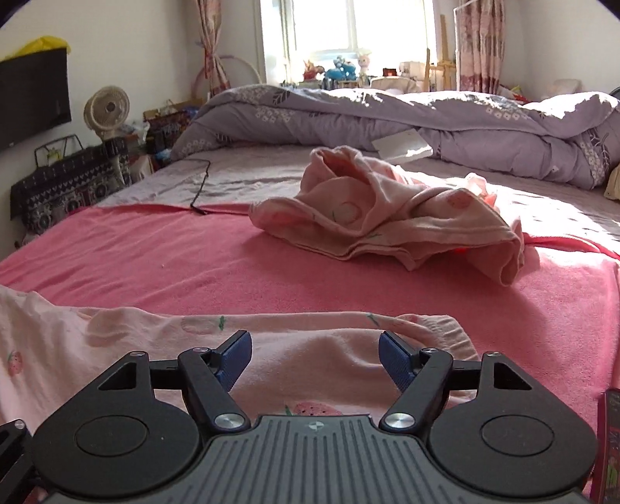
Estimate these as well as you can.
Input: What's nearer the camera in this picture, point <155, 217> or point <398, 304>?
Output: point <398, 304>
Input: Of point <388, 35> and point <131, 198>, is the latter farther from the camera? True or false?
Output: false
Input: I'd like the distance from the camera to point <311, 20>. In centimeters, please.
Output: 224.0
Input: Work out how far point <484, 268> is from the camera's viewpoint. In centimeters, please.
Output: 25.9
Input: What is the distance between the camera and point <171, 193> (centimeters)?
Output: 59.0
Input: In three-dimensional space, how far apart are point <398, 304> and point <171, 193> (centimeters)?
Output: 56.6
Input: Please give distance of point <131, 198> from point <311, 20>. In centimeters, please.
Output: 296.4
